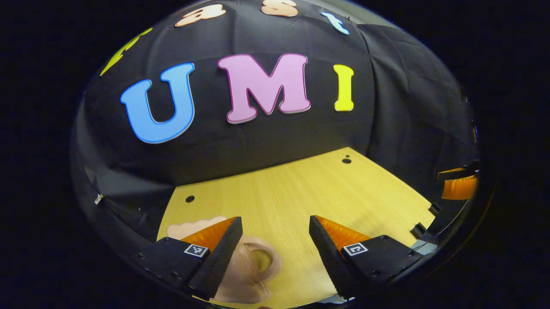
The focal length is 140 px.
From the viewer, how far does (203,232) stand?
0.094 meters

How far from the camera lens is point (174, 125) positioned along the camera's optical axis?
391 mm

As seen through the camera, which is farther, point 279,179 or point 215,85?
point 279,179

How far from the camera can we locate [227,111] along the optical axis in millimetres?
457

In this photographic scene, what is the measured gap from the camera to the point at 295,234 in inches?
14.52

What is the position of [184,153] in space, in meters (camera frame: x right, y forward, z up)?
(-0.391, 0.491, 0.018)

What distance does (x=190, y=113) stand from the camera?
399 millimetres

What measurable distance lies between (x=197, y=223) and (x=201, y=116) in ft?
1.526

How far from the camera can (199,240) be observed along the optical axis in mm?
80

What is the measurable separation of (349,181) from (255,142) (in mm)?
453

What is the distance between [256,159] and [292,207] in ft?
0.965

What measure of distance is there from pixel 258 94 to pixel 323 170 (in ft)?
1.567

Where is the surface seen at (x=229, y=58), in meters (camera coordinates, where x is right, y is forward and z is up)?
(-0.169, 0.338, 0.390)

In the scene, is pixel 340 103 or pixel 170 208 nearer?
pixel 170 208

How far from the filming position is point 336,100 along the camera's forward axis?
59.6cm

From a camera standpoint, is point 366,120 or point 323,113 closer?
point 323,113

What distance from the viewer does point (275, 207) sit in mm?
485
